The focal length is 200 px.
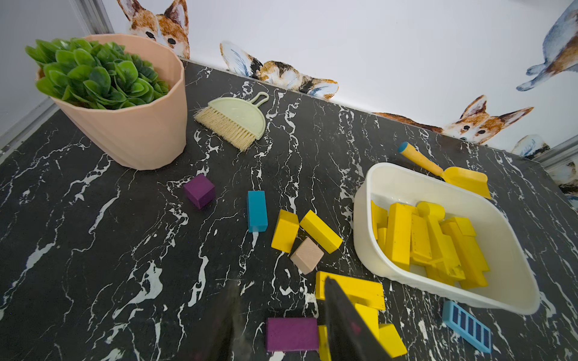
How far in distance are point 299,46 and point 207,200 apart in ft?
1.213

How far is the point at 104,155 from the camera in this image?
0.302m

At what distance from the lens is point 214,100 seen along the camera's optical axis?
397 mm

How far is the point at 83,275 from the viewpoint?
22.4 centimetres

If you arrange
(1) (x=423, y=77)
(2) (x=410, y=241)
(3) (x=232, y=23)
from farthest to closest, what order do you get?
(1) (x=423, y=77) > (3) (x=232, y=23) > (2) (x=410, y=241)

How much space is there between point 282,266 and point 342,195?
0.514 ft

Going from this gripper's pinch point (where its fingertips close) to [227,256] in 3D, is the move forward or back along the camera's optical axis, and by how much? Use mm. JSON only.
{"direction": "forward", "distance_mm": 170}

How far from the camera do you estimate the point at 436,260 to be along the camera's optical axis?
291mm

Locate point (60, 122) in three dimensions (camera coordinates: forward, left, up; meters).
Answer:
(0.313, 0.345, 0.077)

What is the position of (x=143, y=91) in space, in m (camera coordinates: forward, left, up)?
(0.227, 0.156, 0.088)

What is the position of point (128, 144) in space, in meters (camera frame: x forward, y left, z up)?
(0.239, 0.182, 0.034)

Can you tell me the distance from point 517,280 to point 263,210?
14.03 inches

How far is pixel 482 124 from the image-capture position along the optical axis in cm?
52.8

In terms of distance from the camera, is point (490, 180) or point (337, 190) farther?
point (490, 180)

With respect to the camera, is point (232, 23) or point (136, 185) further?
point (232, 23)

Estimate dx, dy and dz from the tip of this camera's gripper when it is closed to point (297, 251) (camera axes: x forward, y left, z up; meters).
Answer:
(0.164, -0.018, -0.041)

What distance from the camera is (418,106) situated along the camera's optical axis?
1.682 ft

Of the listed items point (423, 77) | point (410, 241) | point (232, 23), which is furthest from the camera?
point (423, 77)

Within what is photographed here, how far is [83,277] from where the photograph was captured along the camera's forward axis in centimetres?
22.3

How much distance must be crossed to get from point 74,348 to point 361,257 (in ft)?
1.074

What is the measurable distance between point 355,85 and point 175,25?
0.428m

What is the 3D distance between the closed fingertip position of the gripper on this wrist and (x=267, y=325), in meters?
0.168

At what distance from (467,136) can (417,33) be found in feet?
1.086

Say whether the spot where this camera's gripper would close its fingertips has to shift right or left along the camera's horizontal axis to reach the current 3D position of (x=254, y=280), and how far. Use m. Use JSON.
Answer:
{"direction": "left", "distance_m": 0.036}

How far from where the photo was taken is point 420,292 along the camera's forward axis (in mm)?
296

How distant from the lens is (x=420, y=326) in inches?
10.71

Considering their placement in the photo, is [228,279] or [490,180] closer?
[228,279]
